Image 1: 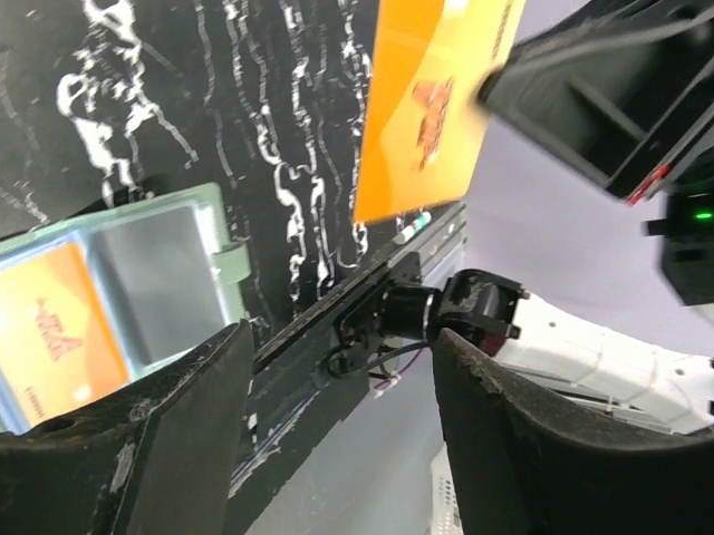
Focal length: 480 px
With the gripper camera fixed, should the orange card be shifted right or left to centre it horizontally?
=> right
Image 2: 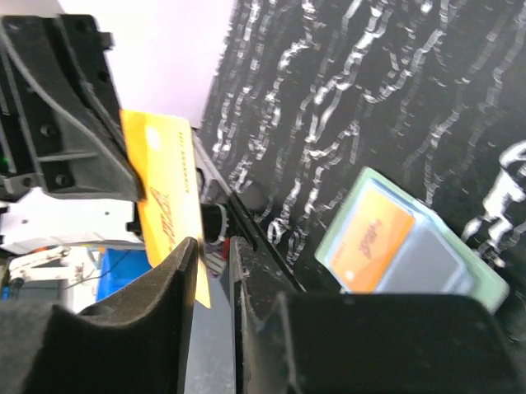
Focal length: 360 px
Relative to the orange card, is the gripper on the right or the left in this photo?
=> left
